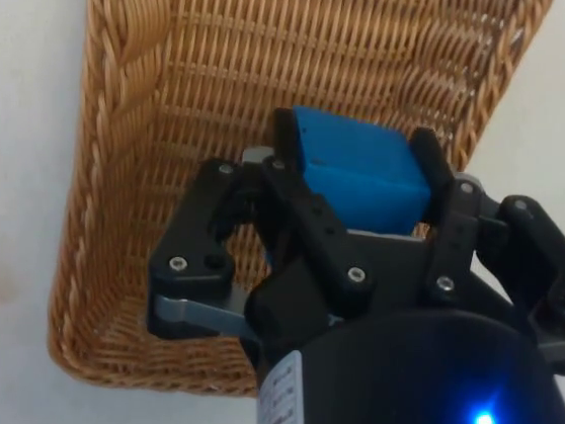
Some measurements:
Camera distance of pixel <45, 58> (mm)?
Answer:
314
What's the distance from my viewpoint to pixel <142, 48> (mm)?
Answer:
282
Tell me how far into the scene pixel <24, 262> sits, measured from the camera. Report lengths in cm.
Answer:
38
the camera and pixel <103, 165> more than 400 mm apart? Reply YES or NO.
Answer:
NO
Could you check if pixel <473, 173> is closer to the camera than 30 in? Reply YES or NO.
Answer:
YES
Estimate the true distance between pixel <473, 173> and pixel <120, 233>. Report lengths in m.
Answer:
0.22
